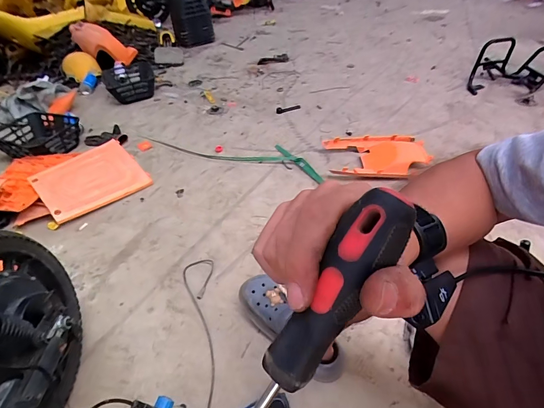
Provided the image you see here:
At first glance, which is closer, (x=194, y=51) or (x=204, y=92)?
(x=204, y=92)

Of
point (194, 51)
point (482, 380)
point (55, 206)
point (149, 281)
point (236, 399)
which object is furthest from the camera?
point (194, 51)

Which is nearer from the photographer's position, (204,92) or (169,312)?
(169,312)

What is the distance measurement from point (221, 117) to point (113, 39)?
1.049 metres

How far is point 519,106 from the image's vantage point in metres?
1.516

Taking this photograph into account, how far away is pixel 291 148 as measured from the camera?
1.362 metres

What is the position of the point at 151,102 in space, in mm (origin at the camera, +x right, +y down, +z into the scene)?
(-659, -553, 1781)

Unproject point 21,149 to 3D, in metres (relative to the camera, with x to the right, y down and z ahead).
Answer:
(-1.017, -0.224, 1.323)

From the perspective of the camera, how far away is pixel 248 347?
2.419ft

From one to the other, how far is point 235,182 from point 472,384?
3.120 ft

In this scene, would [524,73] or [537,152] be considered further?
[524,73]

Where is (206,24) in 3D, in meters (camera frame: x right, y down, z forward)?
(-0.509, -1.387, 2.520)

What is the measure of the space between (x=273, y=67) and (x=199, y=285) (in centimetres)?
177.3

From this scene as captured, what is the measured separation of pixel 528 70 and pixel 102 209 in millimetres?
2130

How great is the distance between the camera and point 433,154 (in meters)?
1.299

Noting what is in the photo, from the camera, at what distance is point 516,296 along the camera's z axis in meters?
0.325

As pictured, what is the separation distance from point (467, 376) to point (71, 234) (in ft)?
3.677

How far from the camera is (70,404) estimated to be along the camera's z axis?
66.9cm

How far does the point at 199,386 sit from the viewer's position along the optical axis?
2.231 feet

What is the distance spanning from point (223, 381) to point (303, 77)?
6.161 ft

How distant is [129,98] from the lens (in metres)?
1.774

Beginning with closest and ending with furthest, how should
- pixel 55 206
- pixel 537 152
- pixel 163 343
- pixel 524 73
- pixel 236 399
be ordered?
pixel 537 152 < pixel 236 399 < pixel 163 343 < pixel 55 206 < pixel 524 73

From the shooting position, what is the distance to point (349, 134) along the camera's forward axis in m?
1.439
